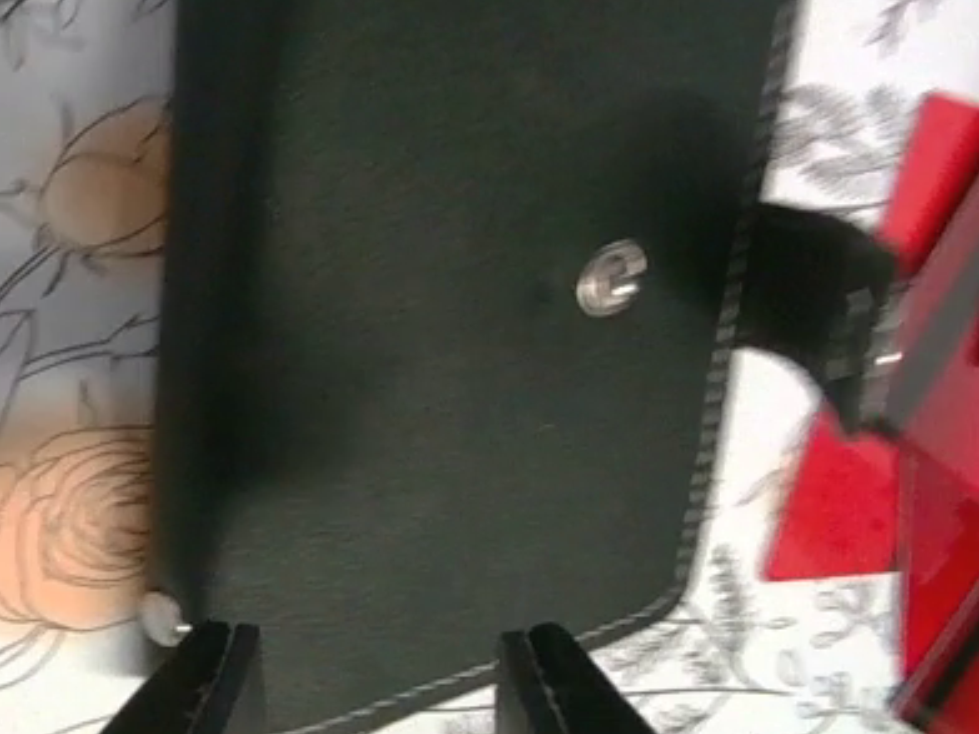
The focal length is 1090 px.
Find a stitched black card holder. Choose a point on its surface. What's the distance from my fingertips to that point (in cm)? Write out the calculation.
Where the fingertips would meet: at (385, 679), depth ≈ 9.5 cm
Stitched black card holder: at (480, 260), depth ≈ 11.6 cm
Ahead = object depth - fingertip depth = 11.6 - 9.5 = 2.1 cm
Right of the fingertips ≈ 1.1 cm
Down from the fingertips ≈ -3.7 cm
Distance = sqrt(ahead^2 + right^2 + down^2) = sqrt(2.1^2 + 1.1^2 + (-3.7)^2) = 4.4 cm
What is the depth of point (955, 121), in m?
0.172
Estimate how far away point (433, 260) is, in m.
0.113
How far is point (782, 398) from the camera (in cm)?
17.3
